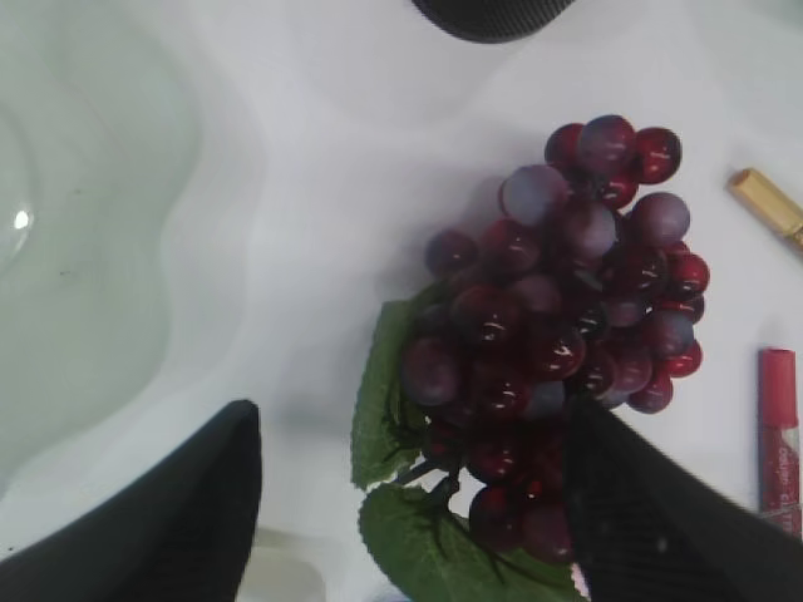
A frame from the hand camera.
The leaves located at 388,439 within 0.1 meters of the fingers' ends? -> Yep.
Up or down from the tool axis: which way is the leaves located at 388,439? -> Down.
